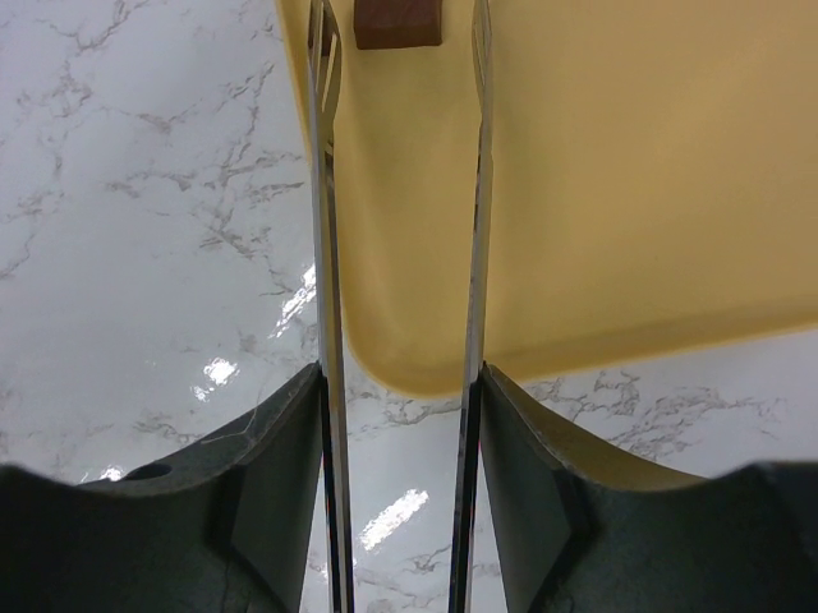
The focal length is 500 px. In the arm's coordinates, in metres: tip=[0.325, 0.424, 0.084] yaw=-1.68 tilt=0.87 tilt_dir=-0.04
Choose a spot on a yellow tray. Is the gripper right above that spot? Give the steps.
Yellow tray: at (655, 213)
Spot straight below the gripper: (413, 357)
Offset right in the picture ≈ 0.099 m
Offset up in the picture ≈ 0.059 m
Picture right, in the arm's axes = (cos(yaw), sin(yaw)) = (cos(-1.68), sin(-1.68)) = (-0.109, -0.994)
Picture up, in the arm's axes = (-sin(yaw), cos(yaw)) = (0.994, -0.109)
Move = offset right × picture right + offset up × picture up = 0.099 × (-0.109, -0.994) + 0.059 × (0.994, -0.109) = (0.048, -0.105) m
Target = tip + move = (0.325, 0.424) + (0.048, -0.105) = (0.373, 0.319) m
Length of the move = √(0.048² + (-0.105)²) = 0.115 m
Lined up (within 0.02 m)? 0.115 ≥ 0.02, so no
